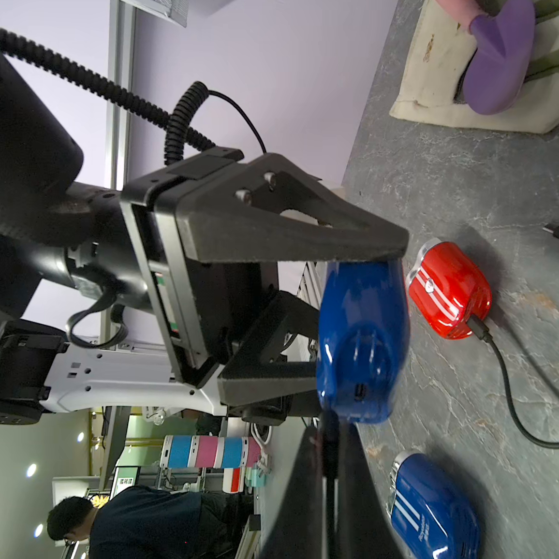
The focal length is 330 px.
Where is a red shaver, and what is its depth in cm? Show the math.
Pixel: (446, 282)
Opposite edges: (416, 259), (474, 315)
Apparent size = sqrt((474 - 416)^2 + (315 - 259)^2) = 81 px
Physical size: about 6.0 cm
Depth = focal length * physical size / apparent size = 330 * 6.0 / 81 = 24.4 cm
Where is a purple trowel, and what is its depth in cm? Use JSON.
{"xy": [504, 32], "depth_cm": 24.4}
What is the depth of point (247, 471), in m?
0.778
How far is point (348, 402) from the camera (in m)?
0.107
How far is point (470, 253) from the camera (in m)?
0.258
